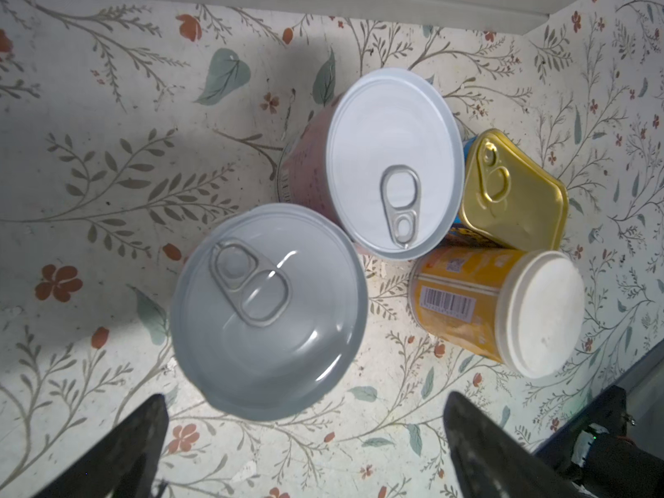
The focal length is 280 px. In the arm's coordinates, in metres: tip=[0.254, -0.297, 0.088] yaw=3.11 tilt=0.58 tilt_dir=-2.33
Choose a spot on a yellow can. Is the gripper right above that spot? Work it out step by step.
Yellow can: pixel (499, 301)
Going straight down, the gripper lands at: (286, 389)
Error right in the picture ~ 0.114 m
Error up in the picture ~ 0.023 m
Picture right, in the arm's axes = (cos(yaw), sin(yaw)) = (cos(3.11), sin(3.11)) = (-1.000, 0.032)
Picture up, in the arm's axes = (-sin(yaw), cos(yaw)) = (-0.032, -1.000)
Move = error right * picture right + error up * picture up = 0.114 * (-1.000, 0.032) + 0.023 * (-0.032, -1.000) = (-0.115, -0.019) m
Goal = tip + move = (0.254, -0.297) + (-0.115, -0.019) = (0.139, -0.316) m
Distance to move = sqrt((-0.115)**2 + (-0.019)**2) = 0.117 m
Lined up (within 0.02 m)? 0.117 >= 0.02, so no
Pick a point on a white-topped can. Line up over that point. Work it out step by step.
White-topped can: pixel (371, 167)
Going straight down, the gripper lands at: (286, 389)
Error right in the picture ~ 0.036 m
Error up in the picture ~ 0.081 m
Picture right, in the arm's axes = (cos(yaw), sin(yaw)) = (cos(3.11), sin(3.11)) = (-1.000, 0.032)
Picture up, in the arm's axes = (-sin(yaw), cos(yaw)) = (-0.032, -1.000)
Move = error right * picture right + error up * picture up = 0.036 * (-1.000, 0.032) + 0.081 * (-0.032, -1.000) = (-0.039, -0.080) m
Goal = tip + move = (0.254, -0.297) + (-0.039, -0.080) = (0.215, -0.377) m
Distance to move = sqrt((-0.039)**2 + (-0.080)**2) = 0.089 m
Already lined up (within 0.02 m)? 0.089 >= 0.02, so no
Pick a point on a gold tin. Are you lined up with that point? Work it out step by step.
Gold tin: pixel (515, 201)
Going straight down, the gripper lands at: (286, 389)
Error right in the picture ~ 0.154 m
Error up in the picture ~ 0.075 m
Picture right, in the arm's axes = (cos(yaw), sin(yaw)) = (cos(3.11), sin(3.11)) = (-1.000, 0.032)
Picture up, in the arm's axes = (-sin(yaw), cos(yaw)) = (-0.032, -1.000)
Move = error right * picture right + error up * picture up = 0.154 * (-1.000, 0.032) + 0.075 * (-0.032, -1.000) = (-0.156, -0.070) m
Goal = tip + move = (0.254, -0.297) + (-0.156, -0.070) = (0.098, -0.367) m
Distance to move = sqrt((-0.156)**2 + (-0.070)**2) = 0.171 m
Lined up (within 0.02 m)? 0.171 >= 0.02, so no
